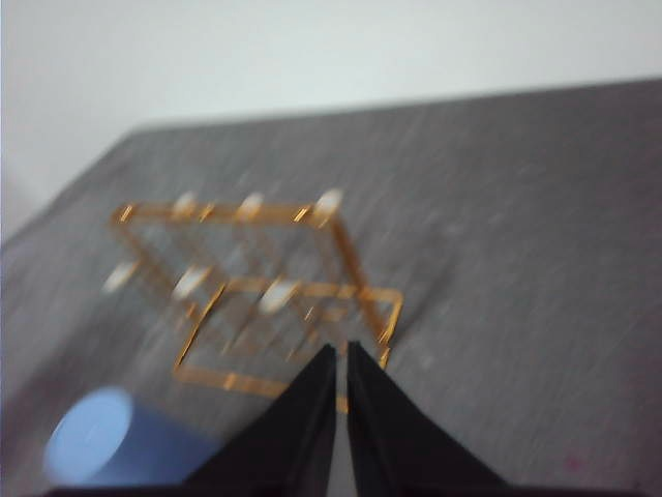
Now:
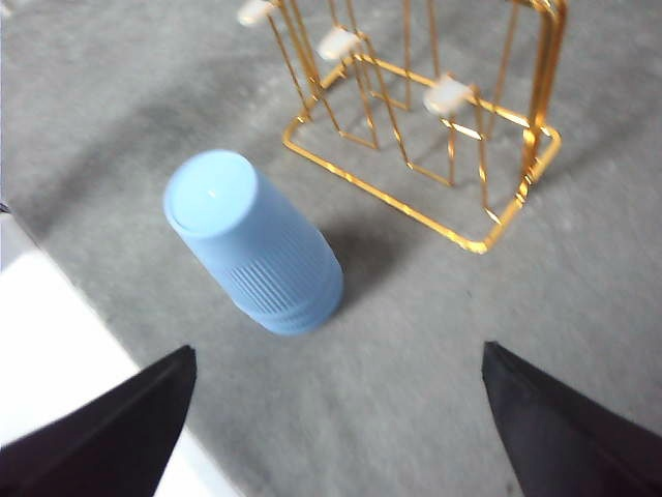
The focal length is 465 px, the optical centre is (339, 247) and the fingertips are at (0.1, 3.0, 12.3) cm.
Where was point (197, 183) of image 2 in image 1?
[75, 430]
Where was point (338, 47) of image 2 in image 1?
[189, 285]
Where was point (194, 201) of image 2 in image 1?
[73, 447]
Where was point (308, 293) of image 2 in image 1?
out of view
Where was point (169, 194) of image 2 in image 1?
[49, 448]
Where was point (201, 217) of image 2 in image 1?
[79, 461]
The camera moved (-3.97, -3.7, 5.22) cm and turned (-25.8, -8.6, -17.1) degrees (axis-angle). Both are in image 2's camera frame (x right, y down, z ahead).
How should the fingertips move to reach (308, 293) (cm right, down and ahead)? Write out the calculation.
Same point in image 1: out of view, so can't triangulate
Depth ≈ 33.5 cm
Right of the camera = (x - centre x) · depth / focal length = (308 - 339) · 33.5 / 465 = -2.2 cm
Down from the camera = (y - centre y) · depth / focal length = (293 - 247) · 33.5 / 465 = 3.3 cm
Offset = (right, down, depth) - fingertips = (-2.2, 3.3, 33.5) - (0.1, 3.0, 12.3) = (-2.3, 0.3, 21.2) cm
Is that point where the fingertips would close? no
